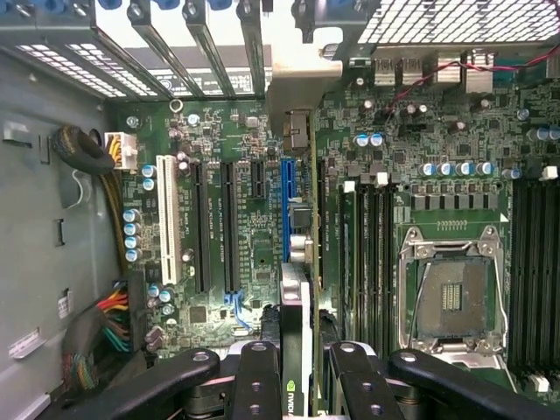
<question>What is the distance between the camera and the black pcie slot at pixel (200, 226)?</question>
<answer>Depth: 24.0 cm.</answer>
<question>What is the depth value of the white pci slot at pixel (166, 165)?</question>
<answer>22.4 cm from the camera.</answer>
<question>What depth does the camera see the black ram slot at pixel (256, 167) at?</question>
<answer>It's roughly 22.8 cm from the lens.</answer>
